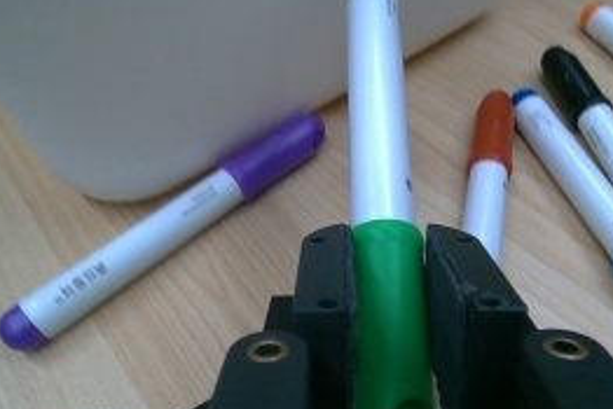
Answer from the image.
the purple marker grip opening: 1.4 cm
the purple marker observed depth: 16.4 cm
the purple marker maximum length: 13.2 cm
